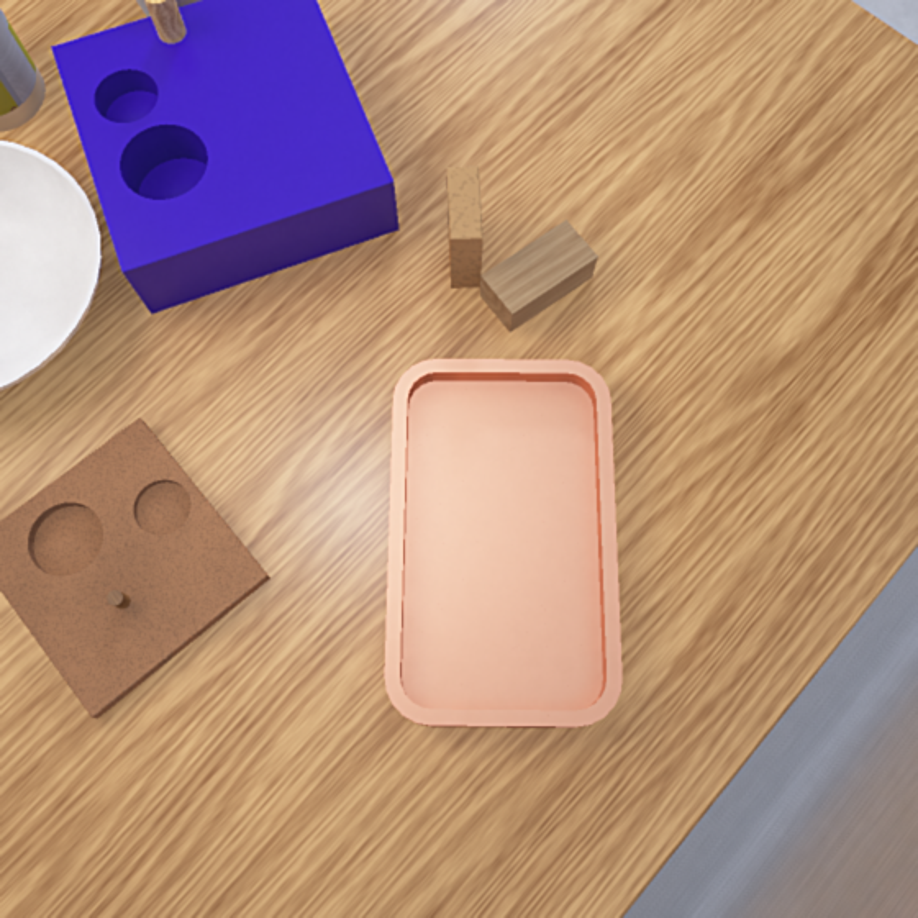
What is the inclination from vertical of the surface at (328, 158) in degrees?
90 deg
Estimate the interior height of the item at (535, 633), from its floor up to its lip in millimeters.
14 mm
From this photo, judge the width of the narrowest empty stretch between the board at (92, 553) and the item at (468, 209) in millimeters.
200 mm
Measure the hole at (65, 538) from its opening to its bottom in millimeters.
8 mm
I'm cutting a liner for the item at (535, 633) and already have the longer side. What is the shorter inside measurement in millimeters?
112 mm
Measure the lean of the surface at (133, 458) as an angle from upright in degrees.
90 deg
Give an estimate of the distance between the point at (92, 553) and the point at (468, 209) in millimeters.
297 mm
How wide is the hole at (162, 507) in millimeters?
33 mm
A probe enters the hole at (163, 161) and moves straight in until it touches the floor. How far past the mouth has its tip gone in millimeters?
35 mm
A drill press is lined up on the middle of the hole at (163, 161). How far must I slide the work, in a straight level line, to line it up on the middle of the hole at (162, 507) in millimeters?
203 mm
